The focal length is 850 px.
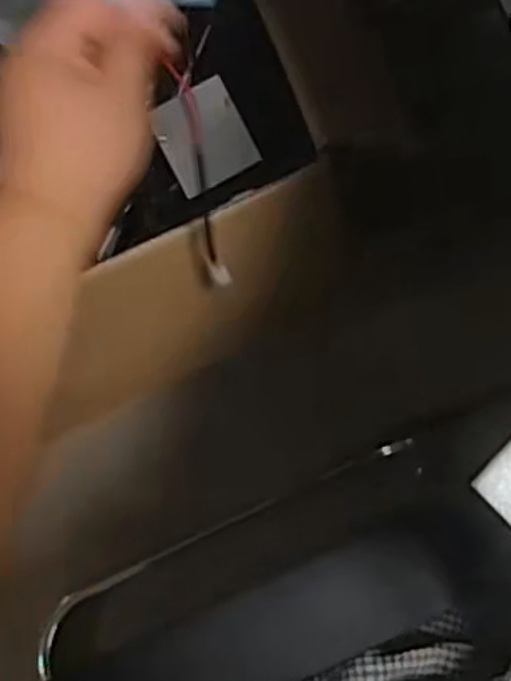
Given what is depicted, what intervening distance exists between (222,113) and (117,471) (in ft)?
1.796

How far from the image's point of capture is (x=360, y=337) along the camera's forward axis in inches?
41.22

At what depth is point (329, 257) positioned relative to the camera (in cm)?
64.3

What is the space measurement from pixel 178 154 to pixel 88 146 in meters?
0.242

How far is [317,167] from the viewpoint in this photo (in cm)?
55.3

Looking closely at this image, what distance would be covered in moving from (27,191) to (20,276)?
0.127 ft

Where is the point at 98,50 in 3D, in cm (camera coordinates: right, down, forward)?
(-7.2, -13.2, 38.0)

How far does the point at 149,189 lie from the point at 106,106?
0.255 meters

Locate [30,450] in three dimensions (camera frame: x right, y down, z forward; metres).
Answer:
(-0.094, 0.045, 0.369)

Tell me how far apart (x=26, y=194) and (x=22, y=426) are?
9.9cm

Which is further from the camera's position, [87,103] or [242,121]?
[242,121]

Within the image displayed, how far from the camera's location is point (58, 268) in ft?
1.232

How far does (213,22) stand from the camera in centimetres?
59.7

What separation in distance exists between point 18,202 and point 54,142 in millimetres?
32

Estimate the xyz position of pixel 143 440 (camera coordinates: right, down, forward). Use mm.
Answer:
(-132, 117, 1038)

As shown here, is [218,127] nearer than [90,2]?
No

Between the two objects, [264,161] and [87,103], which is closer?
[87,103]

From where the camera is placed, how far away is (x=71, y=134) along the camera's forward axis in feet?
1.247

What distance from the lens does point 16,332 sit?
0.359m

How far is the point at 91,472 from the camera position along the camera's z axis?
1.012 meters

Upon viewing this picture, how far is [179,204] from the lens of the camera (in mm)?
644
